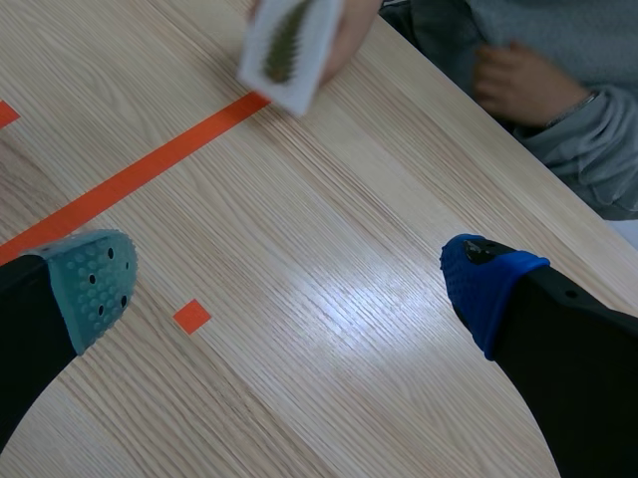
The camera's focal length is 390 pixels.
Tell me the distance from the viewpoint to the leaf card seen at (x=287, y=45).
12.2 inches.
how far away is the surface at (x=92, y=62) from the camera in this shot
13.6 inches.
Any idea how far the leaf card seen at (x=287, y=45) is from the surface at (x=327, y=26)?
1.4 inches.
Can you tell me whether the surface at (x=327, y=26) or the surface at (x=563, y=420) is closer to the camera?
The surface at (x=563, y=420).
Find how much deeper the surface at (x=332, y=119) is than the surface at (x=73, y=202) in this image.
4.1 inches.
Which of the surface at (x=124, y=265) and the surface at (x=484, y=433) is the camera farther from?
The surface at (x=484, y=433).
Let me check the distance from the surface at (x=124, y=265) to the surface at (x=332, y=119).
12.8 inches.
